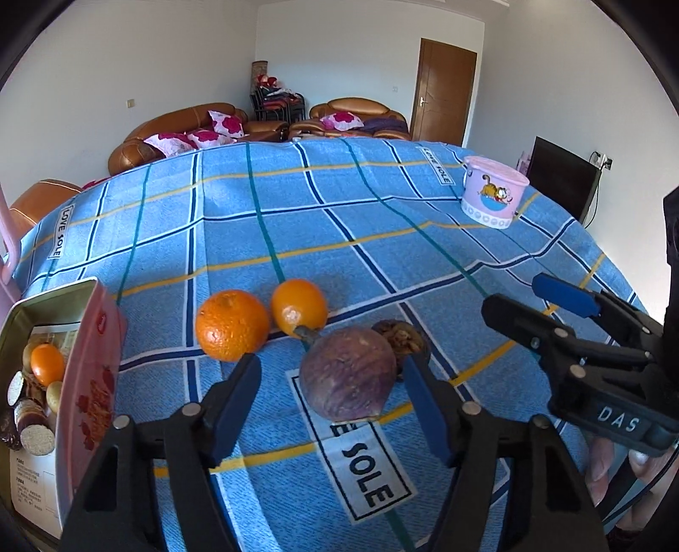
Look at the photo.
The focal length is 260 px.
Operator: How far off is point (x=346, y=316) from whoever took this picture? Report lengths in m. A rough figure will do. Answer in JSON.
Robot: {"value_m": 0.18}
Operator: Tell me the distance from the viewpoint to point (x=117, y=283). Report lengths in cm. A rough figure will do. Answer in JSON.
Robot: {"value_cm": 19}
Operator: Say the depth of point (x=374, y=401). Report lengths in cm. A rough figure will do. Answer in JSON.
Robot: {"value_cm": 11}
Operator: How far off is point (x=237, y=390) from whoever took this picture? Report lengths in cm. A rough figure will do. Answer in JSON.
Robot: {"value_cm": 8}
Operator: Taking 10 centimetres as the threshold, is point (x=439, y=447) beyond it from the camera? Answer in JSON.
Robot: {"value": false}
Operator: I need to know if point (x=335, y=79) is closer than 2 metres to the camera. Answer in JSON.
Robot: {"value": false}
